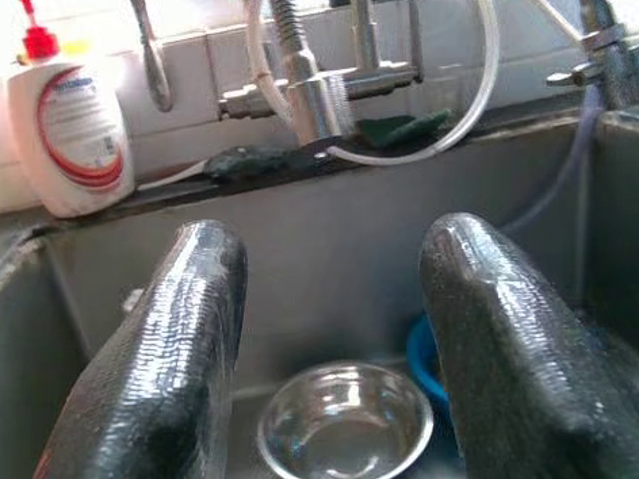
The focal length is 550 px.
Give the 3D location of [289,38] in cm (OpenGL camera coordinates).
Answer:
(-1.6, 10.2, -26.7)

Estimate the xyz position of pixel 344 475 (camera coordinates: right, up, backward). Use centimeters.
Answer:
(1.9, -18.7, -43.2)

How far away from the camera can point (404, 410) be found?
0.469m

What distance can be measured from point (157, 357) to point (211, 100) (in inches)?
18.51

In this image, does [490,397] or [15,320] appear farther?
[15,320]

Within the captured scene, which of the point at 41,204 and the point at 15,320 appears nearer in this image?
the point at 15,320

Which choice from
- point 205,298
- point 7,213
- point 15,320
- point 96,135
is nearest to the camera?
point 205,298

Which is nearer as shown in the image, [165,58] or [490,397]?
[490,397]

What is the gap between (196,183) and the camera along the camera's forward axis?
490 millimetres

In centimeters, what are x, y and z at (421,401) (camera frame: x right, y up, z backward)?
(8.6, -13.6, -46.1)

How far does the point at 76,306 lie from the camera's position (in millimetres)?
479

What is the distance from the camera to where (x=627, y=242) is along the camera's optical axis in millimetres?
480

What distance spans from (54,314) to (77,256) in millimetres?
53

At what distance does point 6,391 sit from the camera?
1.151 ft

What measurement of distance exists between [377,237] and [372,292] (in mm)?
59

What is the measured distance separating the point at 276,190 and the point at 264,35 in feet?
0.481

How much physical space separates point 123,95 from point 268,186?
164mm

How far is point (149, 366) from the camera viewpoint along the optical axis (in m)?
0.060

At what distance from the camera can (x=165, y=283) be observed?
72 mm

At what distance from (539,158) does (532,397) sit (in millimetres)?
485

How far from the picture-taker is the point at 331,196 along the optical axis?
1.588 ft

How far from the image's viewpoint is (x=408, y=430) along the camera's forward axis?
0.454m

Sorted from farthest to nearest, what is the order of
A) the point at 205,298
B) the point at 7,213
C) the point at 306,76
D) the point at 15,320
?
1. the point at 7,213
2. the point at 15,320
3. the point at 306,76
4. the point at 205,298
